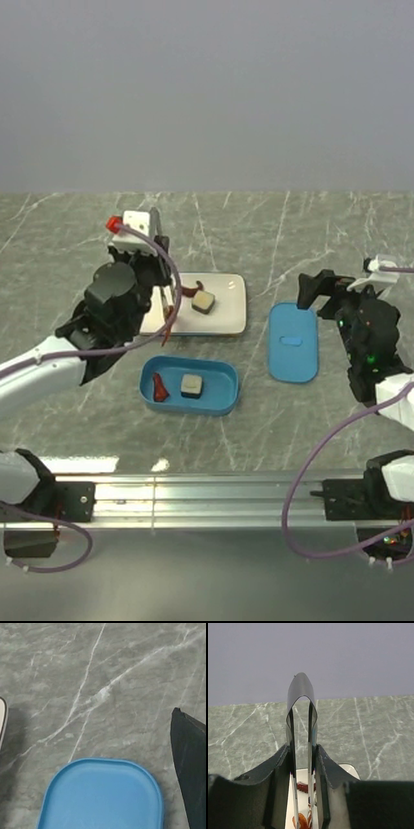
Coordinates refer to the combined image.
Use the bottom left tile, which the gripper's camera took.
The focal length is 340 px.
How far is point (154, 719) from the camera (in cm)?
31.4
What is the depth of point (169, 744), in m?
0.30
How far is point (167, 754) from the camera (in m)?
0.29
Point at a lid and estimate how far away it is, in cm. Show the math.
Pixel: (99, 817)
Endpoints: (38, 822), (163, 822)
Apparent size = 163 - 38 = 125 px
Physical size ≈ 10.5 cm
Depth = focal length × physical size / apparent size = 340 × 10.5 / 125 = 28.6 cm
